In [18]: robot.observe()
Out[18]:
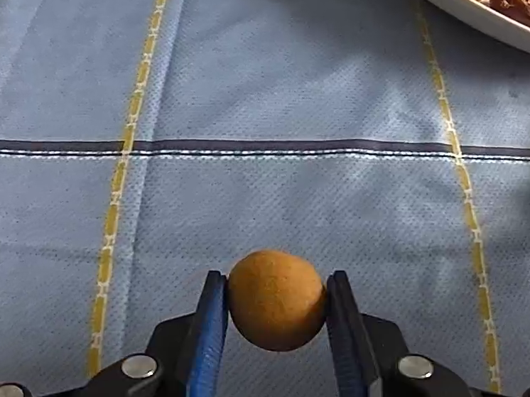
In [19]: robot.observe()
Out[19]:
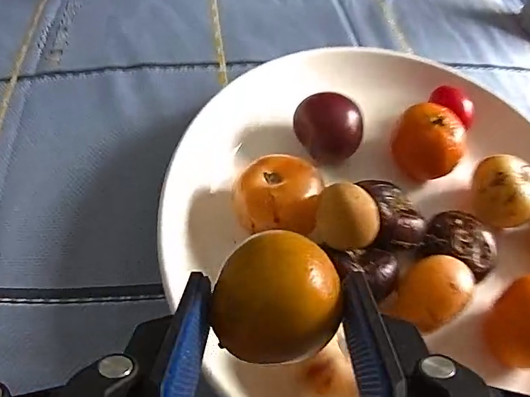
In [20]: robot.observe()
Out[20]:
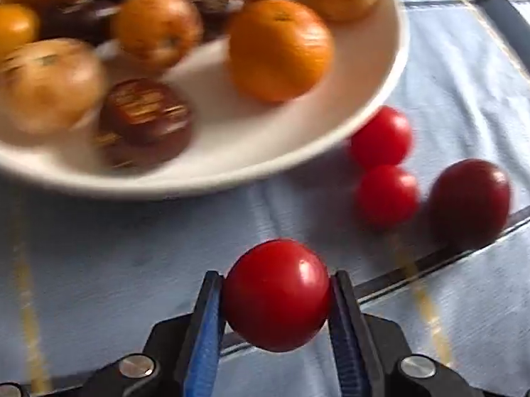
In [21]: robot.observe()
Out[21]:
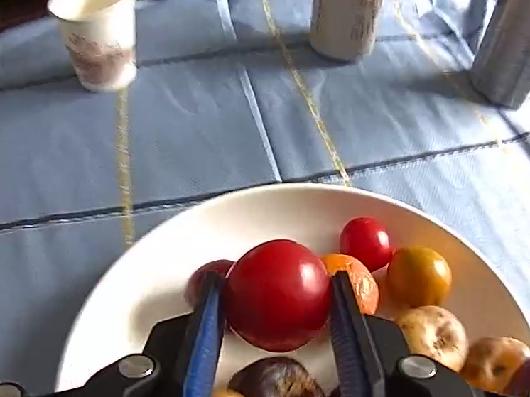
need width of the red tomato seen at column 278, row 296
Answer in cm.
About 2.7 cm.
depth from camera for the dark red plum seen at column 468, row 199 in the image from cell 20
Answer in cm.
16.7 cm or so.
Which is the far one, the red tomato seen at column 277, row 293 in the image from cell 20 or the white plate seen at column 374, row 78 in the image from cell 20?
I think the white plate.
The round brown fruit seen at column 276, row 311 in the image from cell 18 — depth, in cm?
I'd say 10.6 cm.
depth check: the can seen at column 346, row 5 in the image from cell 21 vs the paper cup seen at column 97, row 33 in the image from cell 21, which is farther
That's the can.
